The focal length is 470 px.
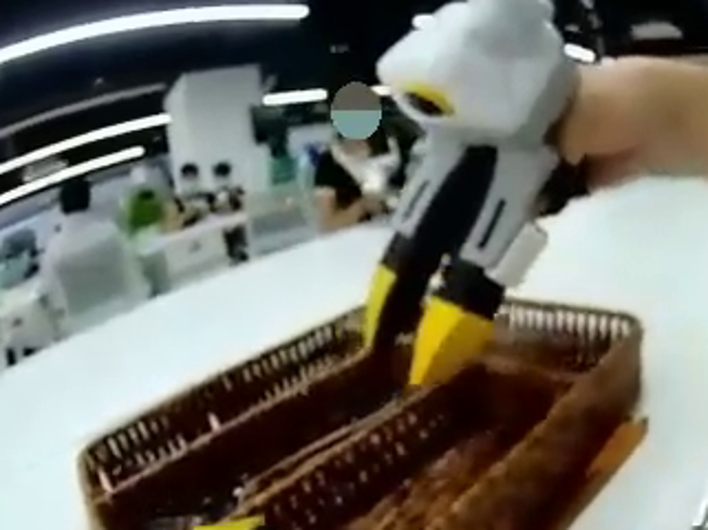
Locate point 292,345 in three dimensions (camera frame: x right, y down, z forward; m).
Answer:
(-0.054, 0.066, 0.391)

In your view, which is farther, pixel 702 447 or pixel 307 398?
pixel 307 398

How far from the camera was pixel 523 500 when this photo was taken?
0.18 metres

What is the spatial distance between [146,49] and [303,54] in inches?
55.44

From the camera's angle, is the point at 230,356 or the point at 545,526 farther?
the point at 230,356

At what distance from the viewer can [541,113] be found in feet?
0.62

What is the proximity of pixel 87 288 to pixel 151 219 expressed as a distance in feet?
3.29

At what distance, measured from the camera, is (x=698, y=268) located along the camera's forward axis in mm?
467

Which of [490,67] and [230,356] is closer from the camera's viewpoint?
[490,67]

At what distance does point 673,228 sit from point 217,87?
371.2cm

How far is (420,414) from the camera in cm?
25.8

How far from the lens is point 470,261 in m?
0.21

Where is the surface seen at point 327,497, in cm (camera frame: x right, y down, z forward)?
(-1.9, 11.6, 21.8)

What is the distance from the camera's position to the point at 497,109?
190mm

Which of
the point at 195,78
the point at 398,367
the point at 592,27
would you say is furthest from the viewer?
the point at 195,78

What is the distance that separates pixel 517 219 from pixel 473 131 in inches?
1.84

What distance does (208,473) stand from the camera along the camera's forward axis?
10.26 inches

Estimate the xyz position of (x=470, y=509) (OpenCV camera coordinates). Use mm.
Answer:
(42, 95, 160)

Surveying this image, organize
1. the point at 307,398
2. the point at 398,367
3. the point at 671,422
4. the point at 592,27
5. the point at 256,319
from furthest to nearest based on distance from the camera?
the point at 592,27 > the point at 256,319 > the point at 398,367 > the point at 307,398 > the point at 671,422

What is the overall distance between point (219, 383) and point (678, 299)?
448mm

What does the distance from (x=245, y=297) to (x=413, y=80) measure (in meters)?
0.64

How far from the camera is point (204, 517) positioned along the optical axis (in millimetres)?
245

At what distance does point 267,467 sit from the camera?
284mm
